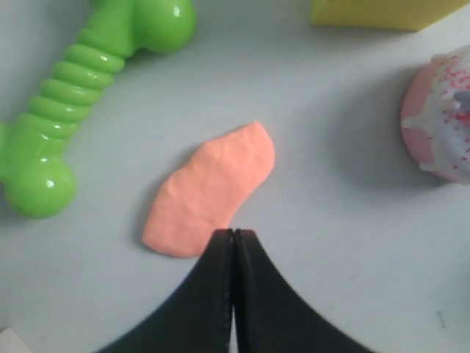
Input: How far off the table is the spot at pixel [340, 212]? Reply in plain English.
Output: Its height is 0.0 inches.
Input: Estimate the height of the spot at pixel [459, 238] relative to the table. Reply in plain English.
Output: It's 0.0 inches up.
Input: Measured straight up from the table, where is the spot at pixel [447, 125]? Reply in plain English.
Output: It's 1.4 inches up.
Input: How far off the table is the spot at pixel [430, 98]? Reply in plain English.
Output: It's 1.2 inches up.
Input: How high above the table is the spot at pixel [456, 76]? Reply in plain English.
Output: Its height is 1.4 inches.
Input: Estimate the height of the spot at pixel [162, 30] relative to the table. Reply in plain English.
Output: Its height is 1.1 inches.
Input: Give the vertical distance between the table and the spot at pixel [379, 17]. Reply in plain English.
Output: It's 0.6 inches up.
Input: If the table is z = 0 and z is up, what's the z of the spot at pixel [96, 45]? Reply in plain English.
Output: It's 1.1 inches up.
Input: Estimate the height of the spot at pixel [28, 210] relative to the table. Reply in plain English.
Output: Its height is 1.1 inches.
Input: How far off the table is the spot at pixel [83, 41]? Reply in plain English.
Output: It's 1.1 inches up.
